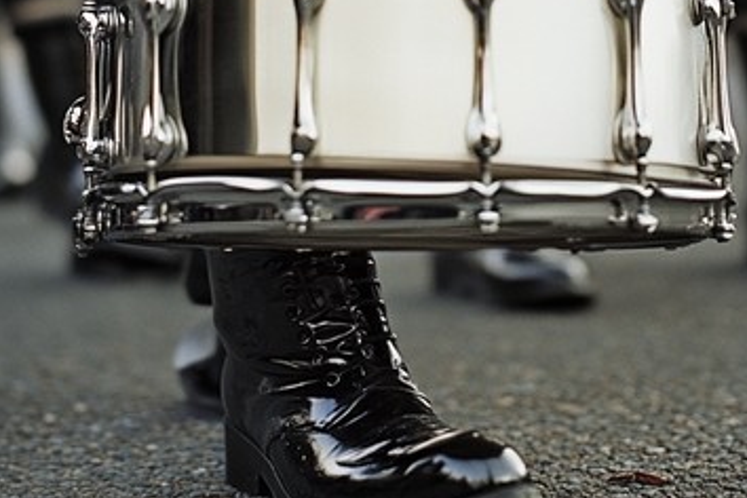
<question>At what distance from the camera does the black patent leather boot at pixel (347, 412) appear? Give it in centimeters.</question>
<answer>163 centimeters</answer>
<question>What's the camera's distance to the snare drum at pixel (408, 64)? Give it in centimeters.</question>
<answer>148 centimeters</answer>
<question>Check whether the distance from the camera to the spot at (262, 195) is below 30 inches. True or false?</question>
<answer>false</answer>
